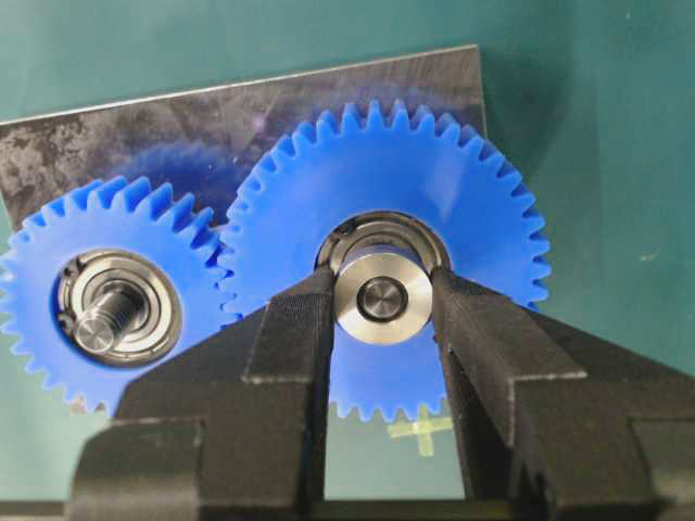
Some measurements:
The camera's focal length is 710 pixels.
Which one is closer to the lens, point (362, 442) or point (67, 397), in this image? point (67, 397)
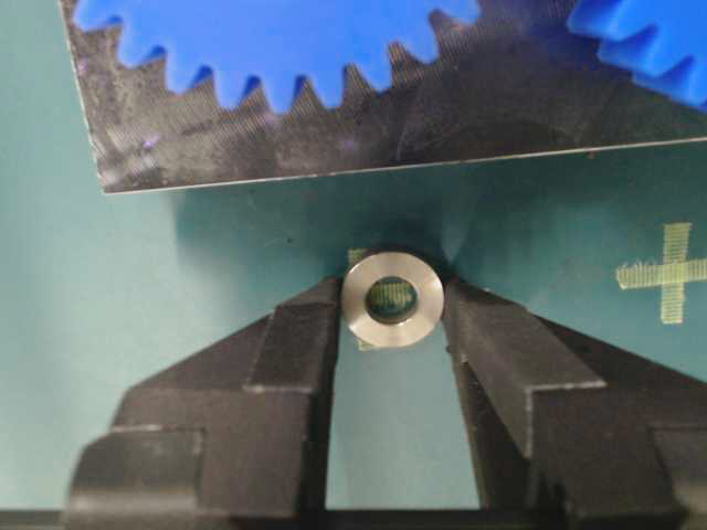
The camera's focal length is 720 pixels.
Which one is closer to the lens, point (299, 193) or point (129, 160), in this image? point (129, 160)
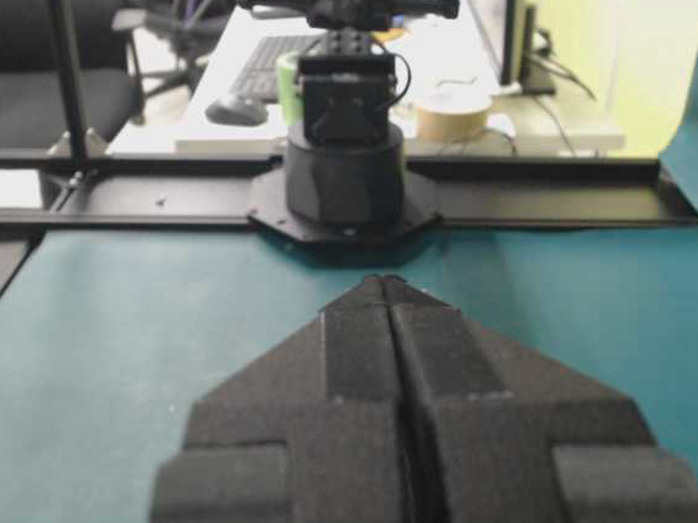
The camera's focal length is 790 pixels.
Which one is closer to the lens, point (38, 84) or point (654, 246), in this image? point (654, 246)
